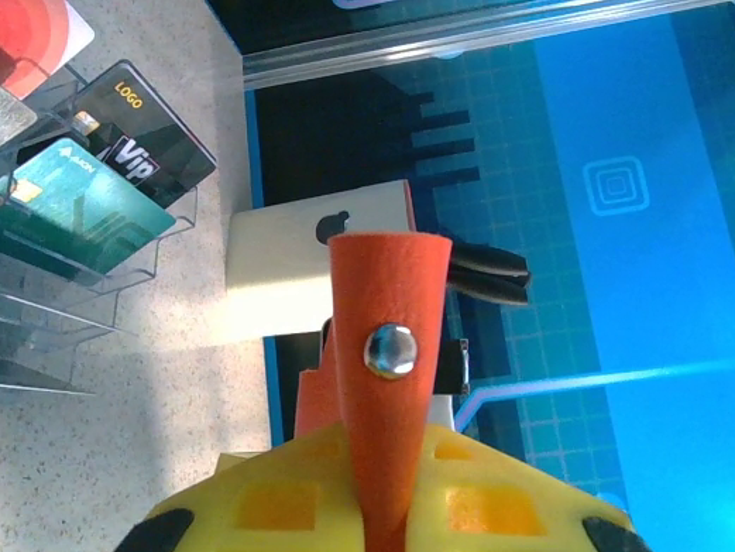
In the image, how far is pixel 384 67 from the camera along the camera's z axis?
2.628ft

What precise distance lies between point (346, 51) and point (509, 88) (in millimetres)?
241

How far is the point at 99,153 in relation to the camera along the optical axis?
0.227 m

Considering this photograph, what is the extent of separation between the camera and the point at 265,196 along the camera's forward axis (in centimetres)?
79.0

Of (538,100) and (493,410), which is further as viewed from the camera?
(538,100)

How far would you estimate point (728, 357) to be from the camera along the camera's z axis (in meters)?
0.664

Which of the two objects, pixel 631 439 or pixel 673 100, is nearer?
pixel 631 439

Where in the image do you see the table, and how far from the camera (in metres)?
(98,482), 0.334 metres

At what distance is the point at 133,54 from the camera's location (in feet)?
1.465

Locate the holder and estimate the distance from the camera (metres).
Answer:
[385, 276], 0.066 metres

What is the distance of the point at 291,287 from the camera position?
0.576 meters

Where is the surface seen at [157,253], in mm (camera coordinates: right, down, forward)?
(-168, -18, 443)

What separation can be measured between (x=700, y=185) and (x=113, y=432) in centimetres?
72.5

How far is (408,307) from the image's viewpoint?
2.62 inches

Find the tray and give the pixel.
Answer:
[11,340]

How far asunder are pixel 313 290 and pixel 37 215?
0.372 m

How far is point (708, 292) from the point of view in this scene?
0.680m

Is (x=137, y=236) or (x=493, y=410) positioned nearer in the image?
(x=137, y=236)

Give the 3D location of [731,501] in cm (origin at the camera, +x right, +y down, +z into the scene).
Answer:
(42.6, 26.4, 63.8)

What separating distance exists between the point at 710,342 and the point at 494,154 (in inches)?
14.27

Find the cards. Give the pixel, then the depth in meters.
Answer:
[75,205], 0.225 meters
